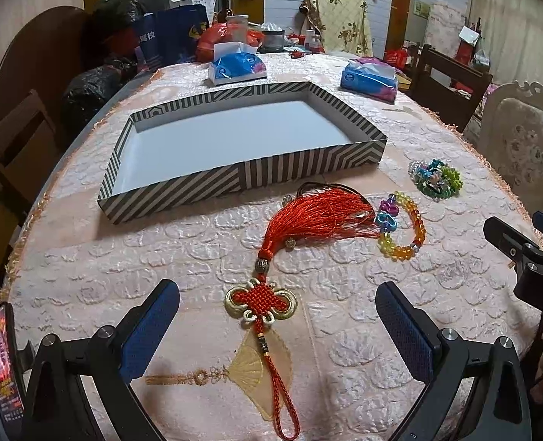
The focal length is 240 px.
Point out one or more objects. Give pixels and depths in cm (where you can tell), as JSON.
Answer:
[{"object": "phone", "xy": [3, 368]}, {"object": "empty striped tray", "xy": [242, 172], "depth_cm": 21.9}, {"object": "orange-yellow bead bracelet", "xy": [403, 226]}, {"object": "red Chinese-knot tassel", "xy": [307, 217], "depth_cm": 20.2}]

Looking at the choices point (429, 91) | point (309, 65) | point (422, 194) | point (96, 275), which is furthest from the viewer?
point (429, 91)

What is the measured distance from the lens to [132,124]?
1.048 ft

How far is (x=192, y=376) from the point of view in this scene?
0.418ft

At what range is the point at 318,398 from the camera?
0.388 feet

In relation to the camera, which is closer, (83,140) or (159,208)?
(159,208)

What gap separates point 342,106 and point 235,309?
314 millimetres

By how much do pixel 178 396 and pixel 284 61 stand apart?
33.20 inches

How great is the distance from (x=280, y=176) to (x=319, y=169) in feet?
0.151

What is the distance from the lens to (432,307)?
153mm

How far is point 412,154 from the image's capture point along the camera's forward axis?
0.972ft

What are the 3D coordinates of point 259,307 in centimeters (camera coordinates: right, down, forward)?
(-0.9, 6.2, 15.9)

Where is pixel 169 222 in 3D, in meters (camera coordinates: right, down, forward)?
(-0.100, 0.002, 0.215)

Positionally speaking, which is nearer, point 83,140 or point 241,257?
point 241,257

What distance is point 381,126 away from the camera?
347 millimetres

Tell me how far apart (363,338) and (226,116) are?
0.352m

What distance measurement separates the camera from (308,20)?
197.6 centimetres

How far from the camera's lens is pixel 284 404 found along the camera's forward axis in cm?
11.7
